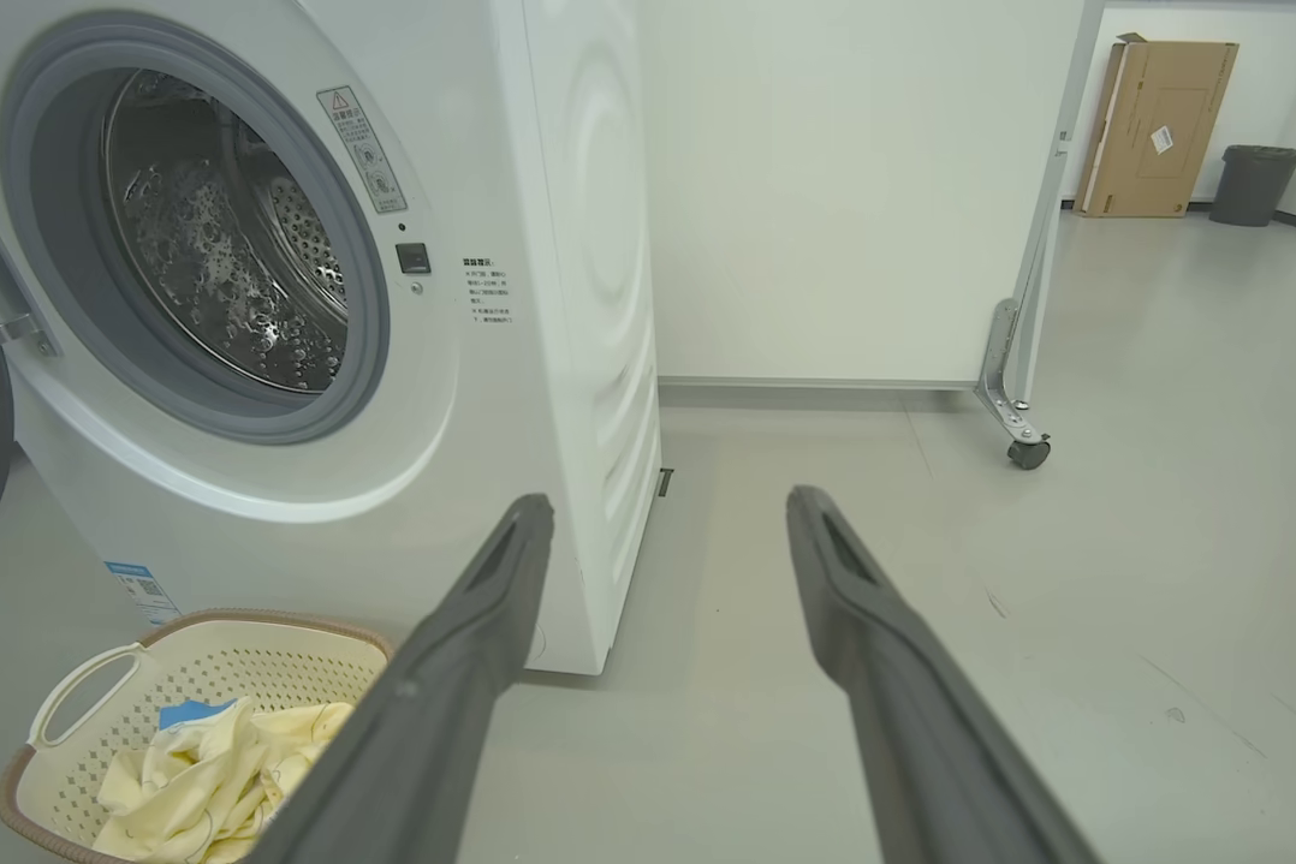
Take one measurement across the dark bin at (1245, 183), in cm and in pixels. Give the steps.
Real size ~ 24.1 cm
Edge pixels: (1220, 177), (1283, 192)
Size in pixels = sqrt((1283 - 1220)**2 + (192 - 177)**2) = 65 px
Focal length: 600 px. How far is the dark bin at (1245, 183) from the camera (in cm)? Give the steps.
Depth = focal length * real size / size in pixels = 600 * 24.1 / 65 = 222.5 cm
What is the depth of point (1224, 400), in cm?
112.5
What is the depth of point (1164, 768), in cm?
54.9
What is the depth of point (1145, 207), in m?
2.486
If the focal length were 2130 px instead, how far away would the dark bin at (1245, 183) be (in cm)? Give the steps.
Depth = focal length * real size / size in pixels = 2130 * 24.1 / 65 = 789.7 cm
